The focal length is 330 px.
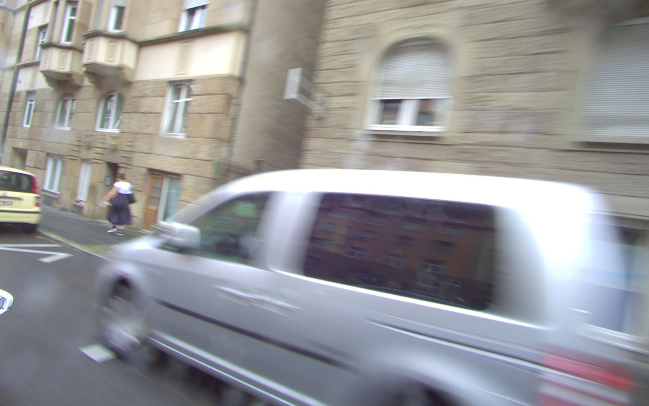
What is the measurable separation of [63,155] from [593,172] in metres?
17.8

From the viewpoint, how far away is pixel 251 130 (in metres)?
10.2

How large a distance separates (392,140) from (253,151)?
5.25 metres

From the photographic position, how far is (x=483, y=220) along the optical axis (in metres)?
1.75

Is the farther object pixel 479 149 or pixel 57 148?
pixel 57 148

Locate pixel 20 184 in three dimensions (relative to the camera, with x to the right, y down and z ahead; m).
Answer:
(-7.84, -0.67, 8.56)

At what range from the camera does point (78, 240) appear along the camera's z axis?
8002mm

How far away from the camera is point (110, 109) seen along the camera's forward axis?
13.7 m

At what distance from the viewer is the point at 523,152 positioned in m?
5.51

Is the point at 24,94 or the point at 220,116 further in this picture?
the point at 24,94

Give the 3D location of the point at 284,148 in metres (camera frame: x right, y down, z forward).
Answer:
(-1.47, -2.14, 11.66)

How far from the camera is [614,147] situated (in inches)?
195

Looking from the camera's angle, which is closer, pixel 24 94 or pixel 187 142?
pixel 187 142

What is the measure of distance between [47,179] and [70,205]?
332 centimetres

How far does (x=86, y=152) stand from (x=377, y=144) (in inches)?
485

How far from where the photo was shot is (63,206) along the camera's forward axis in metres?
13.4

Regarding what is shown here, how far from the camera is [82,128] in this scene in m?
13.5

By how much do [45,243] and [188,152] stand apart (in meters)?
4.03

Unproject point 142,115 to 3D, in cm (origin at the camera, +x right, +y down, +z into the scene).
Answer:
(-621, -316, 1132)

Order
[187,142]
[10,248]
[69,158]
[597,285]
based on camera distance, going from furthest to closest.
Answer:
1. [69,158]
2. [187,142]
3. [10,248]
4. [597,285]

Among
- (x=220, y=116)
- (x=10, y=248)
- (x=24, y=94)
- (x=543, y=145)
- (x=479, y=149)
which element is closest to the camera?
(x=543, y=145)

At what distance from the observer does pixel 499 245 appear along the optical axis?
164cm

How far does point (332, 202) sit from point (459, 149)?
471cm
